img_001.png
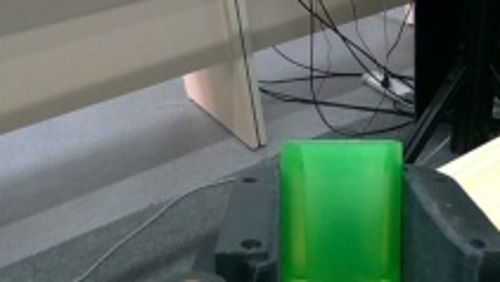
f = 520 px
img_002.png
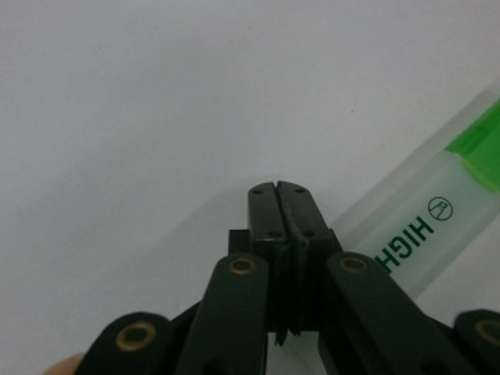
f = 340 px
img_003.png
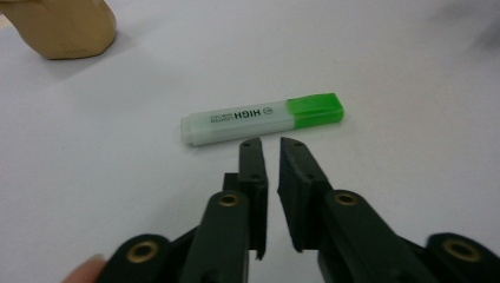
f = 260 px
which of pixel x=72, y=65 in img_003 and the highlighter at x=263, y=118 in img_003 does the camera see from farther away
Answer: pixel x=72, y=65 in img_003
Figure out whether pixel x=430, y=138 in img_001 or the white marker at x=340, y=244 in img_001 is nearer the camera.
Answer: white marker at x=340, y=244 in img_001
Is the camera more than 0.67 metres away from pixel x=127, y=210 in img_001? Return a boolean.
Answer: True
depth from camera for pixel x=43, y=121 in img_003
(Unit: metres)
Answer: 0.22
